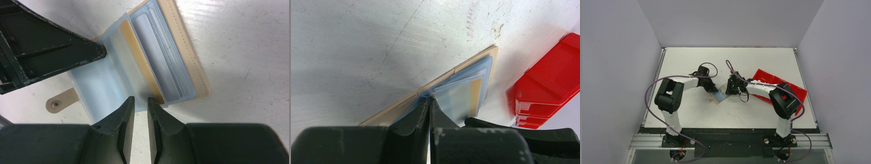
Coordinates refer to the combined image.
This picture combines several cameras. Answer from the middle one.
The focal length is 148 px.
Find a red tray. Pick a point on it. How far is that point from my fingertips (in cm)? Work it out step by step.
Where the fingertips would meet: pixel (429, 100), depth ≈ 14.9 cm
Red tray: pixel (549, 75), depth ≈ 27.2 cm
Ahead = object depth − fingertip depth = 27.2 − 14.9 = 12.3 cm
Right of the fingertips ≈ 22.0 cm
Down from the fingertips ≈ -3.3 cm
Straight-line distance = √(ahead² + right² + down²) = √(12.3² + 22.0² + (-3.3)²) = 25.4 cm
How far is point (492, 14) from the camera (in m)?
0.127
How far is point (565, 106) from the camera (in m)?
0.577
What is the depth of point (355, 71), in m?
0.090
